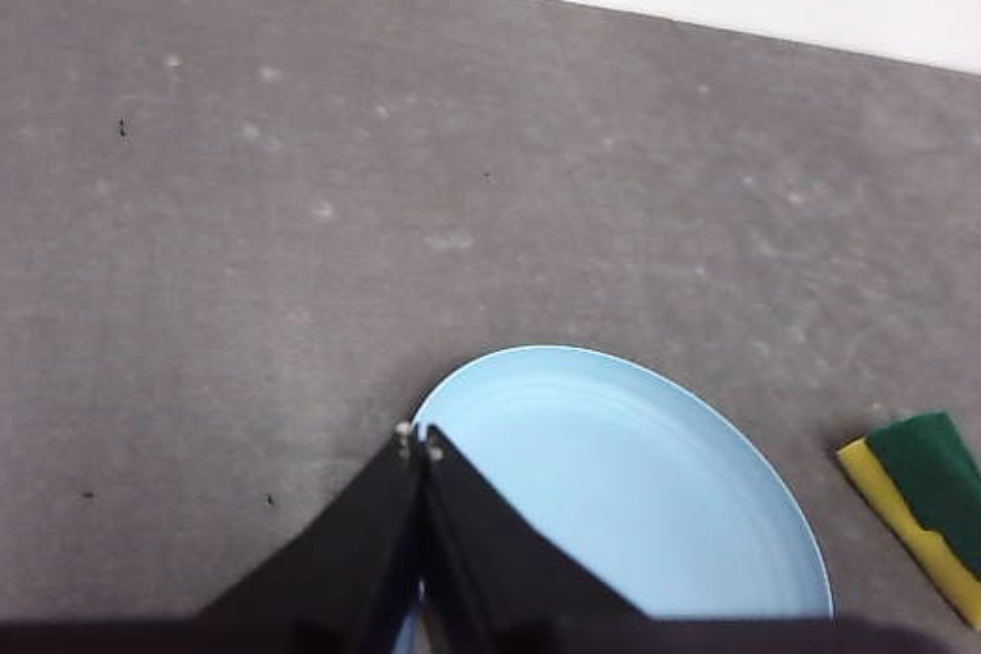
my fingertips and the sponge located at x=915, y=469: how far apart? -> About 398 millimetres straight-line.
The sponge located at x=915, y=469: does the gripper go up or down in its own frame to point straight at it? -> The gripper should go down.
